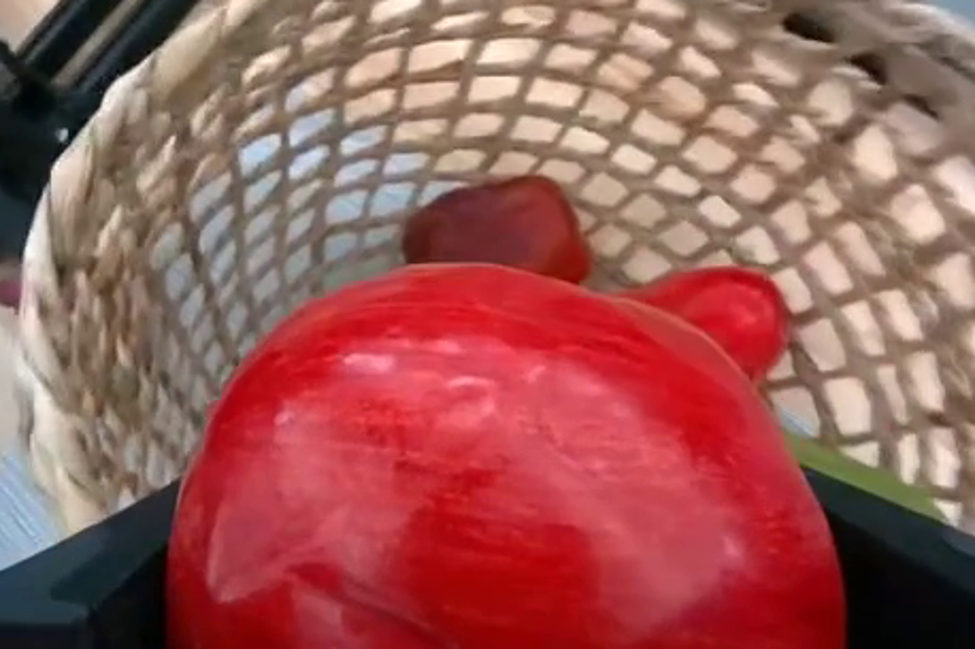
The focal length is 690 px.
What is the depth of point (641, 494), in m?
0.064
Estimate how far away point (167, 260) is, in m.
0.287
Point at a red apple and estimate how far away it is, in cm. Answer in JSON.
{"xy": [507, 492], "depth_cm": 6.3}
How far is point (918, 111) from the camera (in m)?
0.195
